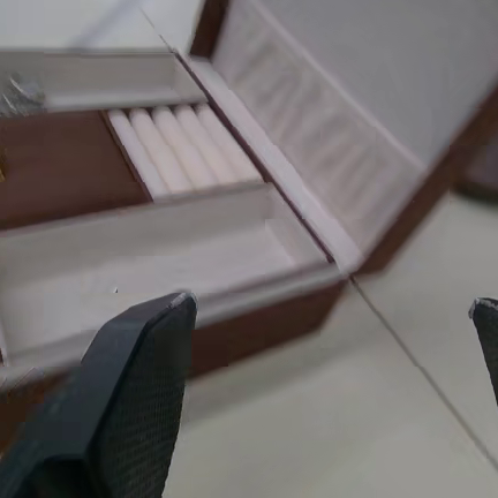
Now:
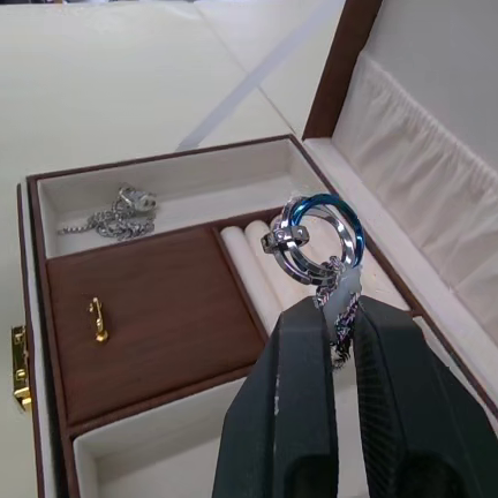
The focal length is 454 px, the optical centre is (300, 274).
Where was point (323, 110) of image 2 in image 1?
[204, 32]
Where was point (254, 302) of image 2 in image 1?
[134, 165]
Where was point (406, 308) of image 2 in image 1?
[261, 181]
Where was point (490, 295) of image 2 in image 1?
[327, 176]
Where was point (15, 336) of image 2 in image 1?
out of view
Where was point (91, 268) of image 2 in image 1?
out of view
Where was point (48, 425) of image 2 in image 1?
out of view
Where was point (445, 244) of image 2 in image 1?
[296, 140]
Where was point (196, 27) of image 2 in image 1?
out of view
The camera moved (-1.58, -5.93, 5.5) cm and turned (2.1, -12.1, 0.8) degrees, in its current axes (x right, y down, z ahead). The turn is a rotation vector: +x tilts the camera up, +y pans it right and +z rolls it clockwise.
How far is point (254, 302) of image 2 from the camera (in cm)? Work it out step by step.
In image 1: (134, 165)
Lens distortion: small
Corrected for the turn = (134, 165) rotated by (-2.1, 12.1, -0.8) degrees = (236, 189)
Shift in y = 189 - 302 = -113 px
Pixels from centre = 189 - 274 = -85 px
Depth = (focal length · move down - pixels from centre · move ahead) / shift = (454 · (-5.93) - (-85) · 5.5) / (-113) = (-2692.22 - (-467.5)) / (-113) = -2224.72 / (-113) = 19.7 cm
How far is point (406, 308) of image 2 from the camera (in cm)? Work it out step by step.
In image 1: (261, 181)
Lens distortion: small
Corrected for the turn = (261, 181) rotated by (-2.1, 12.1, -0.8) degrees = (356, 198)
Shift in y = 198 - 308 = -110 px
Pixels from centre = 198 - 274 = -76 px
Depth = (focal length · move down - pixels from centre · move ahead) / shift = (454 · (-5.93) - (-76) · 5.5) / (-110) = (-2692.22 - (-418)) / (-110) = -2274.22 / (-110) = 20.7 cm
